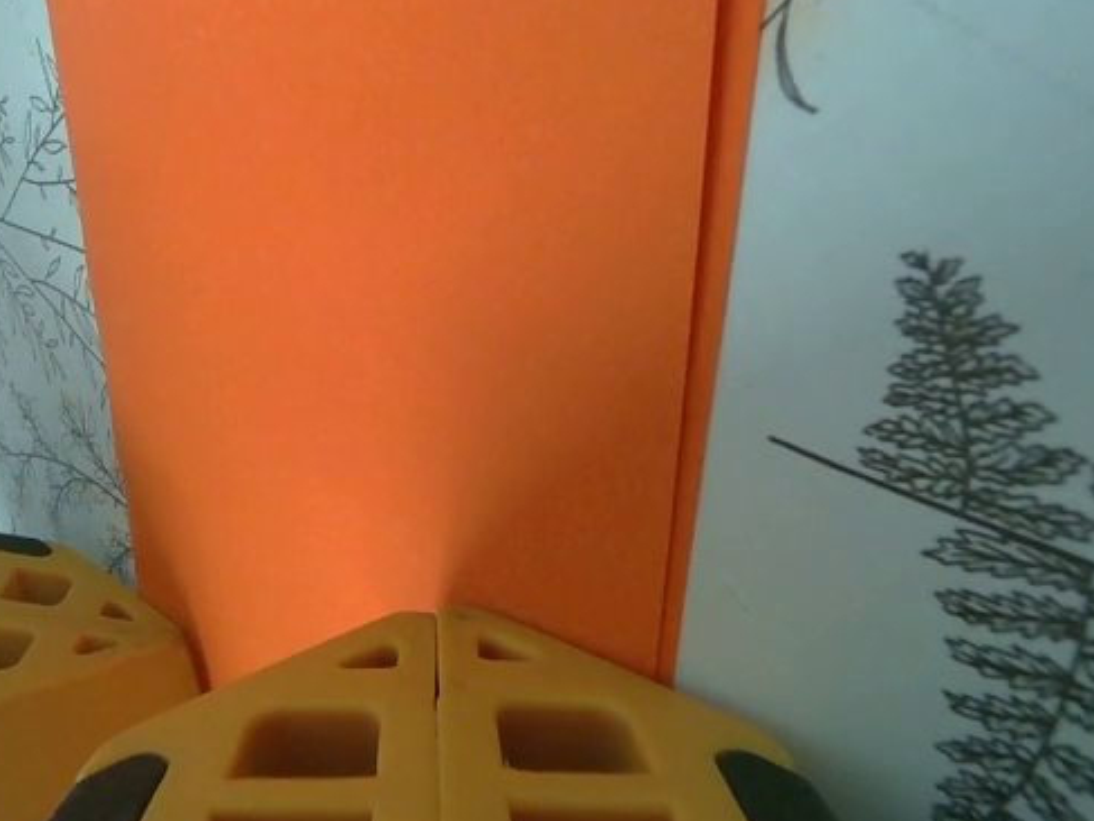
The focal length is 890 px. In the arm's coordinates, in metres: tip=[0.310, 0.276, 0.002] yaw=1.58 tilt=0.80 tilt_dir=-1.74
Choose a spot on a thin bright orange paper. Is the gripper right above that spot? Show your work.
Thin bright orange paper: at (386, 41)
Spot straight below the gripper: (452, 648)
Error right in the picture ≈ -0.008 m
Error up in the picture ≈ 0.062 m
Picture right, in the arm's axes = (cos(yaw), sin(yaw)) = (cos(1.58), sin(1.58)) = (-0.009, 1.000)
Picture up, in the arm's axes = (-sin(yaw), cos(yaw)) = (-1.000, -0.009)
Move = error right · picture right + error up · picture up = -0.008 · (-0.009, 1.000) + 0.062 · (-1.000, -0.009) = (-0.062, -0.009) m
Goal = tip + move = (0.310, 0.276) + (-0.062, -0.009) = (0.248, 0.267) m
Length of the move = √((-0.062)² + (-0.009)²) = 0.063 m
Lined up (within 0.02 m)? 0.063 ≥ 0.02, so no
